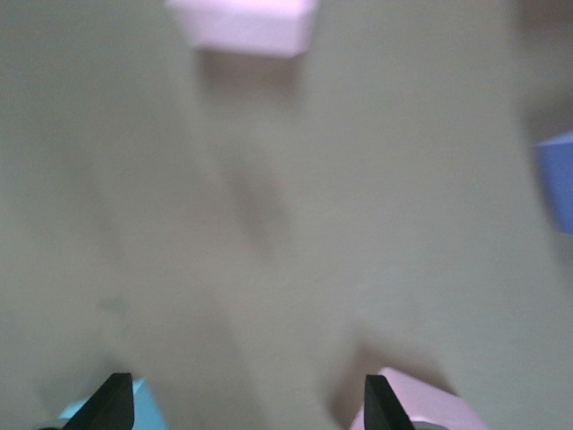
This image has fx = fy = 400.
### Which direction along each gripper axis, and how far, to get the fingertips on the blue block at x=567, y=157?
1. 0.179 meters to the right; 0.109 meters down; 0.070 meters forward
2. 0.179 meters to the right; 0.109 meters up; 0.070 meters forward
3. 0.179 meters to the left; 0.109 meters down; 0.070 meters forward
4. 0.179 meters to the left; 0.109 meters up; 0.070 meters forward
2.

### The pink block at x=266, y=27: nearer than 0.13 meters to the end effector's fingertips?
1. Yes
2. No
2.

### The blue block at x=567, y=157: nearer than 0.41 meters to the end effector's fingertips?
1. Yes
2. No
1.

